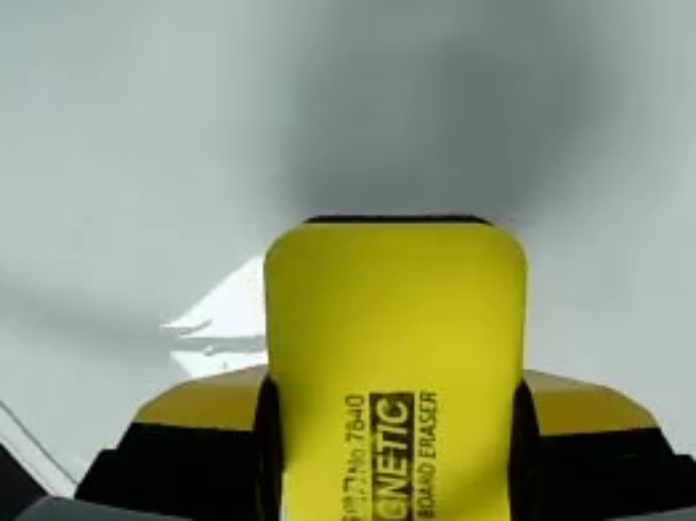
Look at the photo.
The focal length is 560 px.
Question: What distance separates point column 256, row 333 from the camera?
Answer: 0.180 m

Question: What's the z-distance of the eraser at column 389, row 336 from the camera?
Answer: 0.094 m

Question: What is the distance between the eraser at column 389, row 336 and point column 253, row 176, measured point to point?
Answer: 0.090 m

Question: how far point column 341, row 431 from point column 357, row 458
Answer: 0.006 m

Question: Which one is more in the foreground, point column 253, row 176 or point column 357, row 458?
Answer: point column 357, row 458

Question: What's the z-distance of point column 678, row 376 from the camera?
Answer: 0.189 m

